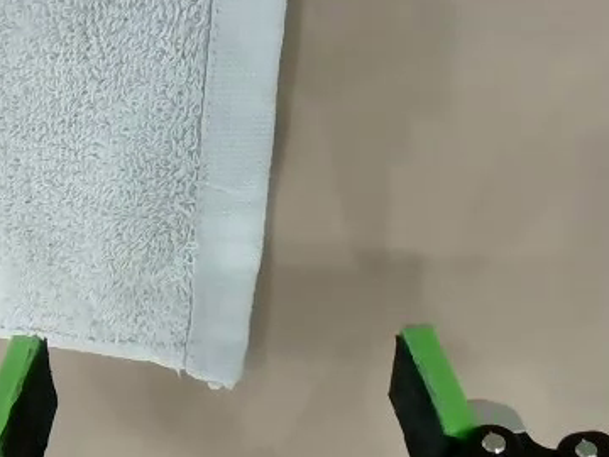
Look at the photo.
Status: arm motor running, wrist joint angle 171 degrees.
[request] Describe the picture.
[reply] A pale towel lies on a plain beige-brown surface, with black and green gripper fingers showing at the bottom of the view.
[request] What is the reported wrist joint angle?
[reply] The reported wrist joint angle is 171 degrees.
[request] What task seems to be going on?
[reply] Handling a towel
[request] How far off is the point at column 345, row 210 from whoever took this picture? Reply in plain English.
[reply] The camera depth at the point at column 345, row 210 is 16.0 centimeters.
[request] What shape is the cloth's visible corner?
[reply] It is roughly a right angle.
